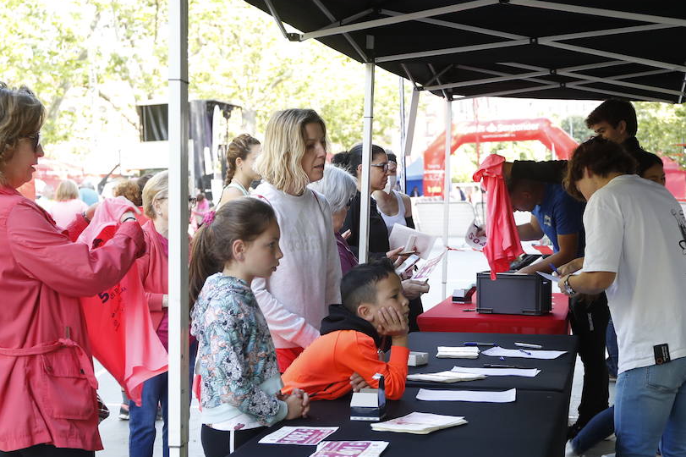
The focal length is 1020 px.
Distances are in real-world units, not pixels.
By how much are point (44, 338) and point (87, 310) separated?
1.19 ft

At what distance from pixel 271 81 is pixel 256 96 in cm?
70

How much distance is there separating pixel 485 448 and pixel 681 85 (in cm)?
591

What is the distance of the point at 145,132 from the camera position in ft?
77.3

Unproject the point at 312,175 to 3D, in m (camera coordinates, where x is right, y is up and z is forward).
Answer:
(-0.12, 0.21, 3.97)

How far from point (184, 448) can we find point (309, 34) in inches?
98.0

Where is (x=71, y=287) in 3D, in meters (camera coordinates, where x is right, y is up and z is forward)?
(-0.70, -0.15, 2.59)

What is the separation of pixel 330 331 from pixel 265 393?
558 mm

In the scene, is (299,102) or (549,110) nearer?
(299,102)

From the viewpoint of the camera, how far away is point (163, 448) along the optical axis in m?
5.51

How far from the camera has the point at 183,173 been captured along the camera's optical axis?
3.29 meters

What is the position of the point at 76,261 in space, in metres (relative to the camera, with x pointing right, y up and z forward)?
(-0.68, -0.09, 2.57)

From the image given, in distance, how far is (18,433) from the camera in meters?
2.58

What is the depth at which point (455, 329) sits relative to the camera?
5.28 meters

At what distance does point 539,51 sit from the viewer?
6.68m

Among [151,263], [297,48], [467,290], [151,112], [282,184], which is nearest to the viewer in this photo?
[282,184]

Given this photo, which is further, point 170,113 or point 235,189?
point 235,189

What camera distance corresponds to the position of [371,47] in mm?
6056

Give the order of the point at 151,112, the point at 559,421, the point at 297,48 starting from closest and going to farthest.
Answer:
1. the point at 559,421
2. the point at 151,112
3. the point at 297,48

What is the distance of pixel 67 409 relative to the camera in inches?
104

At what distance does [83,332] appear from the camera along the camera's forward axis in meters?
2.78

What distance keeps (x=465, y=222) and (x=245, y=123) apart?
294 inches

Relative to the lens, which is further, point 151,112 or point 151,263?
point 151,112
